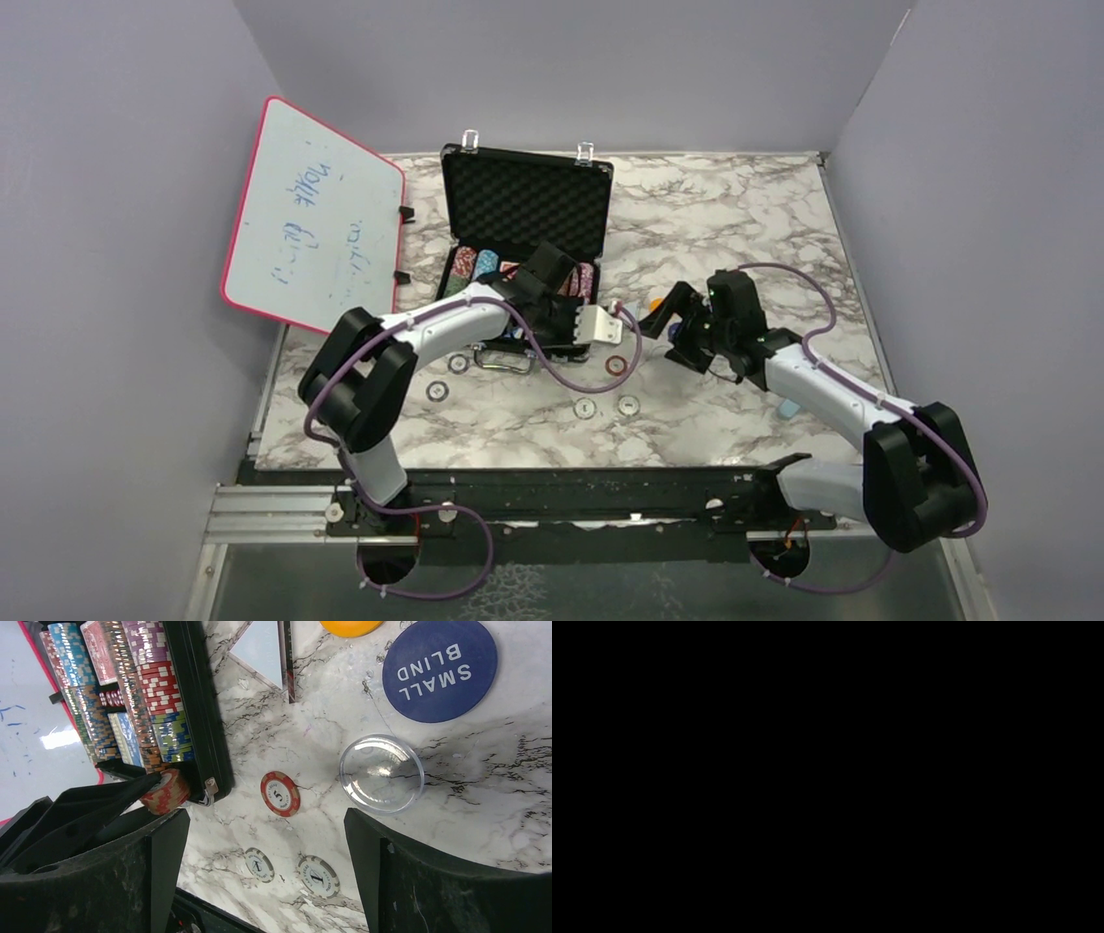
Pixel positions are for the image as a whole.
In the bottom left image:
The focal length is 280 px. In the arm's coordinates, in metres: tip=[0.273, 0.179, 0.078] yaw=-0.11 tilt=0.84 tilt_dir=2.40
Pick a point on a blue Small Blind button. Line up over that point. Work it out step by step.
Blue Small Blind button: at (441, 669)
Spot straight below the gripper: (333, 776)
Offset right in the picture ≈ 0.054 m
Offset up in the picture ≈ 0.070 m
Picture right, in the arm's axes = (cos(yaw), sin(yaw)) = (cos(-0.11), sin(-0.11)) = (0.994, -0.110)
Picture up, in the arm's axes = (-sin(yaw), cos(yaw)) = (0.110, 0.994)
Move = offset right × picture right + offset up × picture up = 0.054 × (0.994, -0.110) + 0.070 × (0.110, 0.994) = (0.061, 0.064) m
New position = tip + move = (0.273, 0.179) + (0.061, 0.064) = (0.334, 0.243) m
Length of the move = √(0.061² + 0.064²) = 0.088 m
Lined up before moving (within 0.02 m)? 0.088 ≥ 0.02, so no
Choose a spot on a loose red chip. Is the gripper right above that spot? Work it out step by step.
Loose red chip: at (280, 794)
Spot straight below the gripper: (333, 776)
Offset right in the picture ≈ -0.047 m
Offset up in the picture ≈ -0.028 m
Picture right, in the arm's axes = (cos(yaw), sin(yaw)) = (cos(-0.11), sin(-0.11)) = (0.994, -0.110)
Picture up, in the arm's axes = (-sin(yaw), cos(yaw)) = (0.110, 0.994)
Move = offset right × picture right + offset up × picture up = -0.047 × (0.994, -0.110) + (-0.028) × (0.110, 0.994) = (-0.050, -0.023) m
New position = tip + move = (0.273, 0.179) + (-0.050, -0.023) = (0.223, 0.156) m
Length of the move = √((-0.050)² + (-0.023)²) = 0.055 m
Lined up (within 0.02 m)? 0.055 ≥ 0.02, so no
